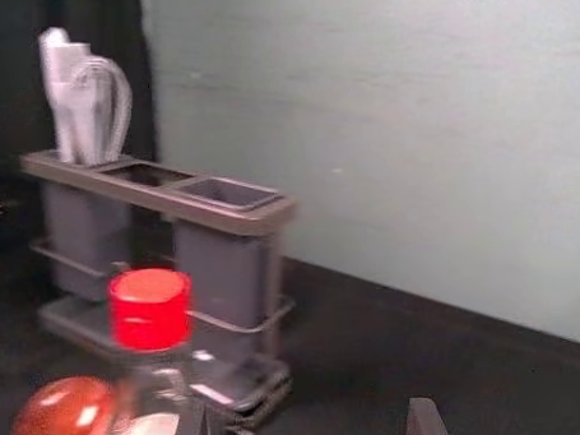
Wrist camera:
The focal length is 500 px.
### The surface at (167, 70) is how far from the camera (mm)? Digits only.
1035

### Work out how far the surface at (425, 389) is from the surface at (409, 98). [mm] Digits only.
520

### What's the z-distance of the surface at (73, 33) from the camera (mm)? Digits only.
938

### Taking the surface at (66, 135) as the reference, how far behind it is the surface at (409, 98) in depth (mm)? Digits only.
395

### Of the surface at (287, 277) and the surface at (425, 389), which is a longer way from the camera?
surface at (287, 277)

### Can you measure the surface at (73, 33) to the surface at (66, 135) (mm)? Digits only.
632

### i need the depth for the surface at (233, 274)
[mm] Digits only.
332

